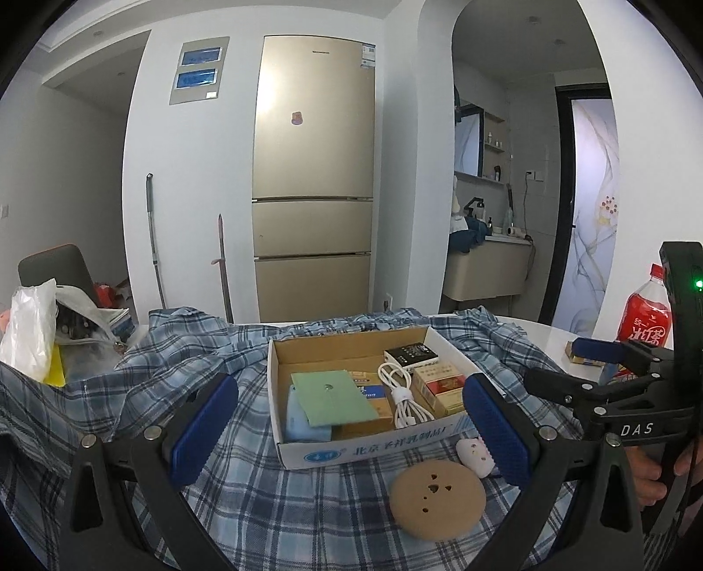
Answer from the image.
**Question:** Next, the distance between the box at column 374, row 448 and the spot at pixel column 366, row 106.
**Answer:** 125.1 cm.

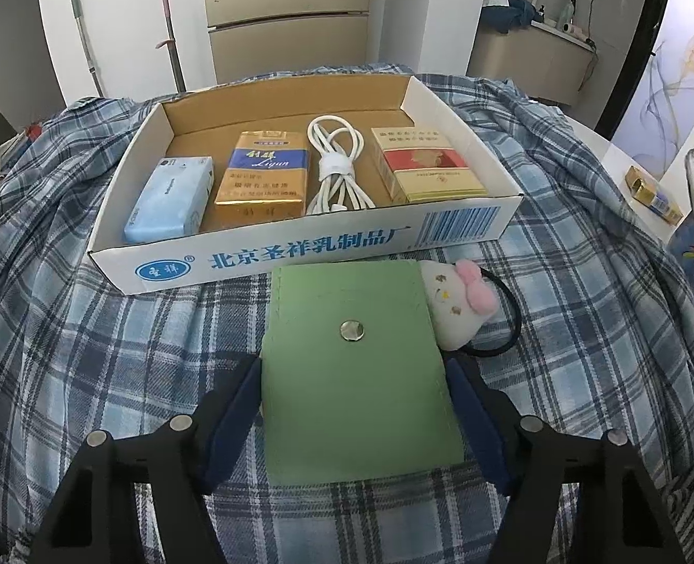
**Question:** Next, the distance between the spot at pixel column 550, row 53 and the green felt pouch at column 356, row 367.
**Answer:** 168.9 cm.

